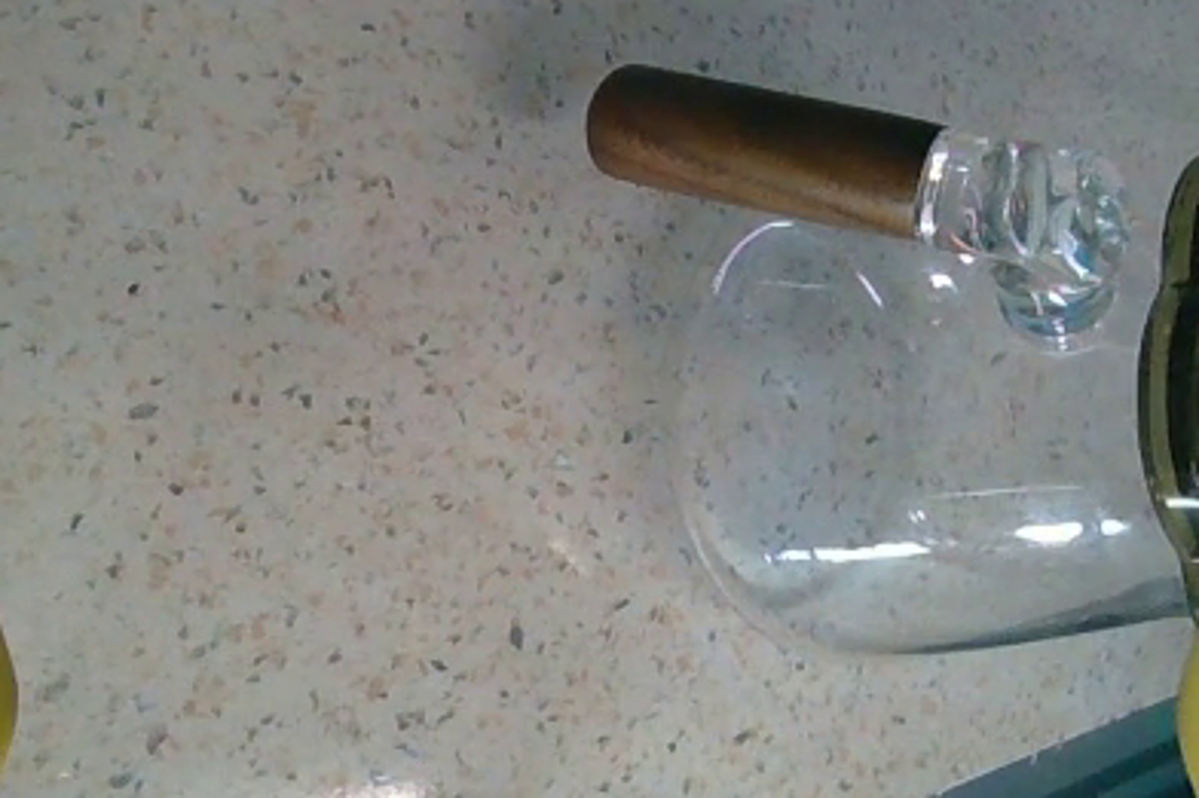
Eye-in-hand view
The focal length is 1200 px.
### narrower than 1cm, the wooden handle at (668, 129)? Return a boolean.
False

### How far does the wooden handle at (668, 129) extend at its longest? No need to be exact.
About 6cm.

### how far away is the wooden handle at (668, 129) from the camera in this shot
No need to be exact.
About 21cm.

